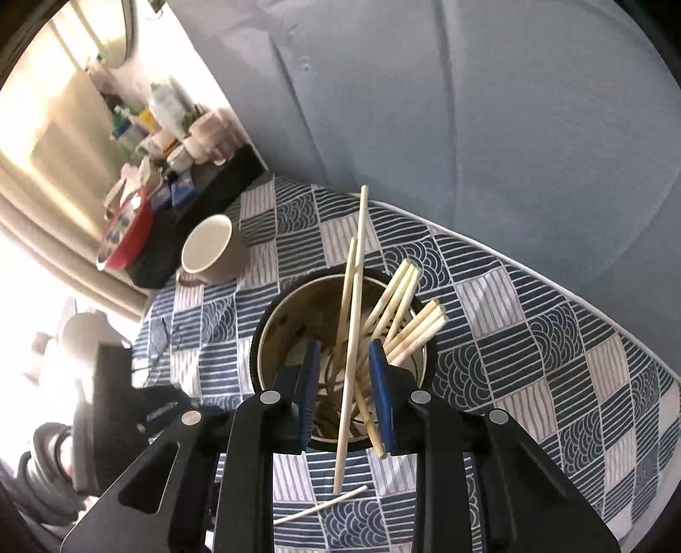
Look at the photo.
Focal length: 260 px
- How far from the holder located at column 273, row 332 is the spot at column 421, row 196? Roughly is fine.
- Best guess: 253 mm.
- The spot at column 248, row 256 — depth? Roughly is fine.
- It's 401 mm away.
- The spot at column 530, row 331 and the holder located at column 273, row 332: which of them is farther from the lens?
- The spot at column 530, row 331, it's more distant.
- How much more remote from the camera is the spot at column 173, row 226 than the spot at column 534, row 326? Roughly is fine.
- The gap is 160 mm.
